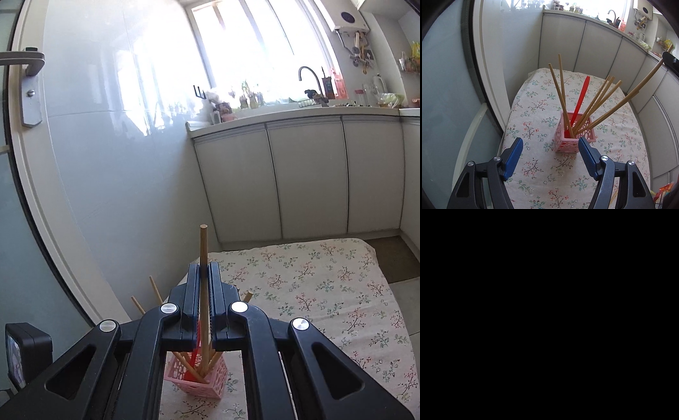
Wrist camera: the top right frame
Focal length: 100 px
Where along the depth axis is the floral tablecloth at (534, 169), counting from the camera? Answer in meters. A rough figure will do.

Roughly 0.23 m.

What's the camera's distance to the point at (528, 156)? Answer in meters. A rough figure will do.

It's roughly 0.25 m from the lens.

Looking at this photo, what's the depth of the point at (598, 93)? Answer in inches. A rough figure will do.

Its depth is about 8 in.

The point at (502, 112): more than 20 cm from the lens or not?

Yes.

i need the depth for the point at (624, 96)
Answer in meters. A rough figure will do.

Estimated at 0.52 m.

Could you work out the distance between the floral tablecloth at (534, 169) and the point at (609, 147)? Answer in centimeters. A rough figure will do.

Looks like 26 cm.

